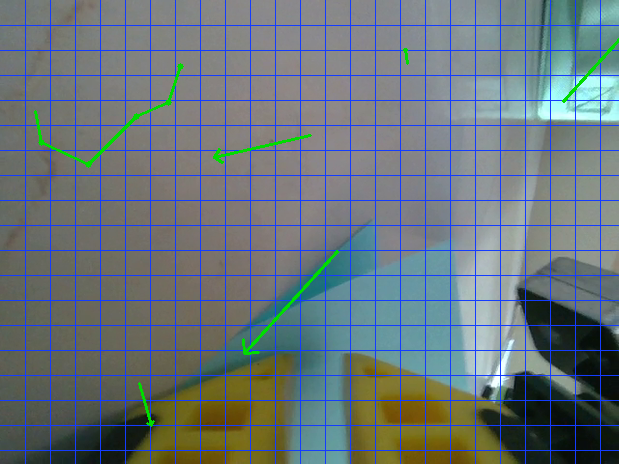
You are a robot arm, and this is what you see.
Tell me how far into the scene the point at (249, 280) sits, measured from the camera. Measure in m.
0.09 meters
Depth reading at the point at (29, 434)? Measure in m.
0.05 meters
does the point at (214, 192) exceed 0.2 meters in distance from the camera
no
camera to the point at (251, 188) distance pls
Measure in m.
0.08 meters
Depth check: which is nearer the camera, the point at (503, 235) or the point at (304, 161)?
the point at (304, 161)
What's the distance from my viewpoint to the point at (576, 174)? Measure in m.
0.53 meters
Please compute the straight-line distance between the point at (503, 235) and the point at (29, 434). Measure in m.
0.38 meters
